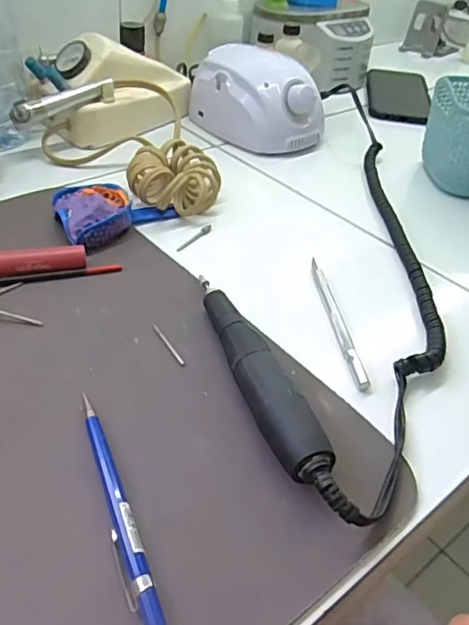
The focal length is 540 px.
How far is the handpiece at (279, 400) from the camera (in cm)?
30.5
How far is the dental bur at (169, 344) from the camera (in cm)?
34.2
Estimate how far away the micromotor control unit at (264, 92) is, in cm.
60.0
